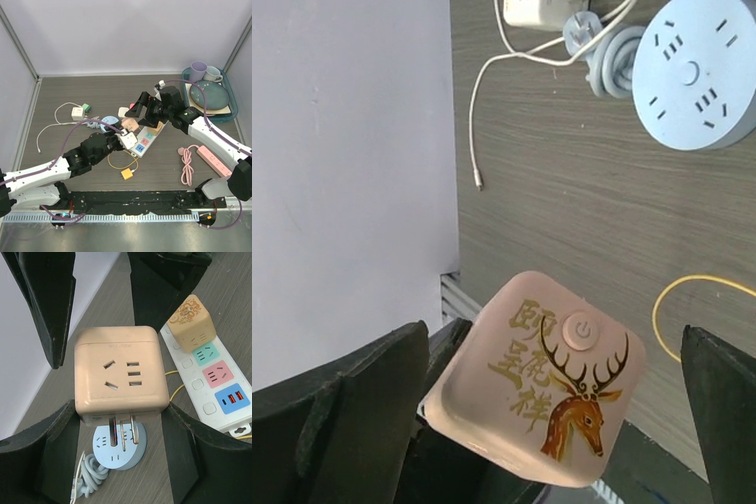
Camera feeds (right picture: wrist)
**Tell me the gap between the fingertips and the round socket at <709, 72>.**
Around 9.0 inches to the round socket at <709, 72>.

